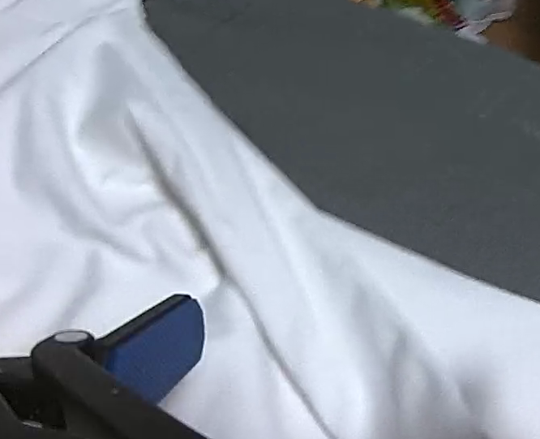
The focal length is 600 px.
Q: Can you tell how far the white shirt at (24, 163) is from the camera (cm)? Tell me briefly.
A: From the viewpoint of this photo, the white shirt at (24, 163) is 25.6 cm away.
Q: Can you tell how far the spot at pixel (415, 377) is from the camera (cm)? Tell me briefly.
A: From the viewpoint of this photo, the spot at pixel (415, 377) is 19.9 cm away.
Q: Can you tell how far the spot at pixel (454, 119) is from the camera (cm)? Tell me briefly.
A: From the viewpoint of this photo, the spot at pixel (454, 119) is 30.1 cm away.
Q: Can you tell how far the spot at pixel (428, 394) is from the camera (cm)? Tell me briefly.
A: From the viewpoint of this photo, the spot at pixel (428, 394) is 19.6 cm away.
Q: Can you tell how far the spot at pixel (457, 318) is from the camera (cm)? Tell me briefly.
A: From the viewpoint of this photo, the spot at pixel (457, 318) is 21.5 cm away.
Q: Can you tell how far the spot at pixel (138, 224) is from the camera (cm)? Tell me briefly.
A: From the viewpoint of this photo, the spot at pixel (138, 224) is 24.0 cm away.
